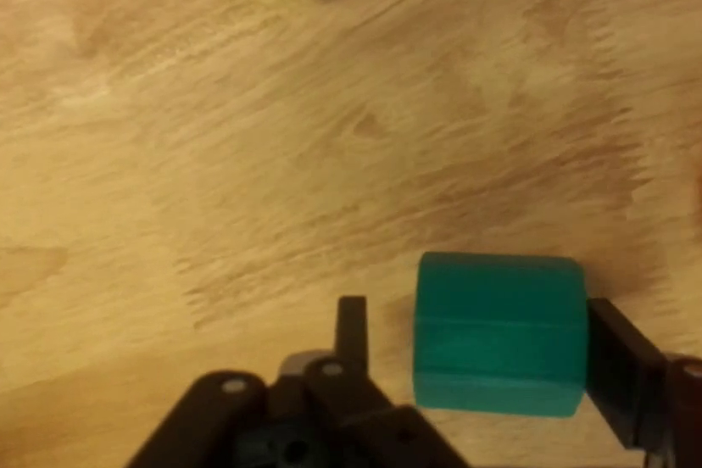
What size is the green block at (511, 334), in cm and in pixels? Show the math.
Actual size ≈ 3.8 cm
Edges: (414, 331), (587, 338)
Size in pixels = √((587 − 414)² + (338 − 331)²) = 173 px
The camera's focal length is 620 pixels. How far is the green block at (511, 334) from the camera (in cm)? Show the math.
Depth = focal length × actual size / size in pixels = 620 × 3.8 / 173 = 13.6 cm
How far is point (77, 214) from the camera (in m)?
0.19
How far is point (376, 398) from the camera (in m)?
0.11
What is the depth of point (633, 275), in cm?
16.7
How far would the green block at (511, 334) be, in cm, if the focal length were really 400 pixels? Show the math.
Depth = focal length × actual size / size in pixels = 400 × 3.8 / 173 = 8.8 cm
